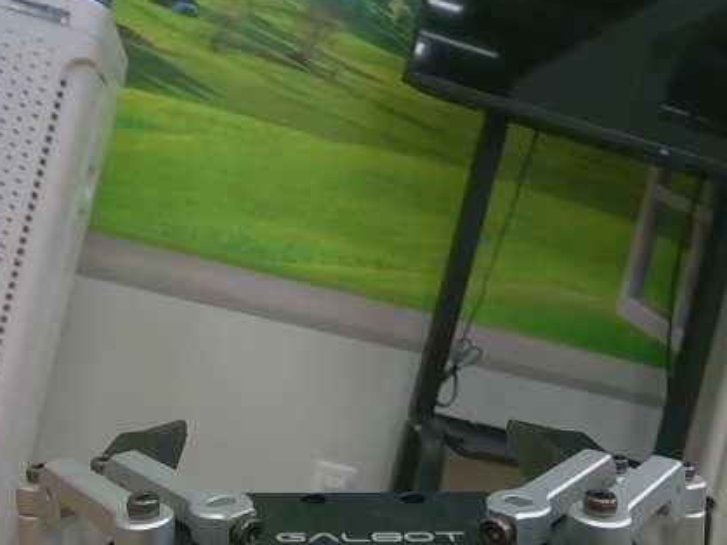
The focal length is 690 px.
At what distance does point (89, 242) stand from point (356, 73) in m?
0.611

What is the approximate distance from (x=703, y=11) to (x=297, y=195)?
2.578 feet

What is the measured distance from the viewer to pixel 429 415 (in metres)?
1.281

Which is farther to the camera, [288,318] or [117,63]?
[288,318]

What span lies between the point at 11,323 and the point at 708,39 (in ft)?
3.953

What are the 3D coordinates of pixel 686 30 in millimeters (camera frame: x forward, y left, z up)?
(1222, -554, 417)

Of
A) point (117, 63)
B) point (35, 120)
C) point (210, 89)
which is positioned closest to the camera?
point (35, 120)

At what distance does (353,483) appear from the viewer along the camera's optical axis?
1389mm

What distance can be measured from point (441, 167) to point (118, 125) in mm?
637

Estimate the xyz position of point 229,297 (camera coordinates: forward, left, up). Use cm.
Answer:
(132.4, 26.2, -5.0)

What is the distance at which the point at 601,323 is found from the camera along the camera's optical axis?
1.505 m

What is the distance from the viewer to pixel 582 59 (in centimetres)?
119.0

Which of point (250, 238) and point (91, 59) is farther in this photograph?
point (250, 238)

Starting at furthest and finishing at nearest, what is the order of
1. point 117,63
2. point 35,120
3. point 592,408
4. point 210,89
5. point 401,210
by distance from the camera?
point 592,408
point 401,210
point 210,89
point 117,63
point 35,120

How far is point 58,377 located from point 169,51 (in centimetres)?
65.3

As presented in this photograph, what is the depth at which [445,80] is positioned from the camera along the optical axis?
1150 mm

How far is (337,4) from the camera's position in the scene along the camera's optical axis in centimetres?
134.4

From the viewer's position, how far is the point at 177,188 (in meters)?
1.292

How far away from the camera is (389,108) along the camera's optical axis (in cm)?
137.8

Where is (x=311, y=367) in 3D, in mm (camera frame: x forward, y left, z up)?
(1367, 106, -190)

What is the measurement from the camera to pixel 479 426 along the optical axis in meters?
1.342

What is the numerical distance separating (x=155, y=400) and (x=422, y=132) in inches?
29.45
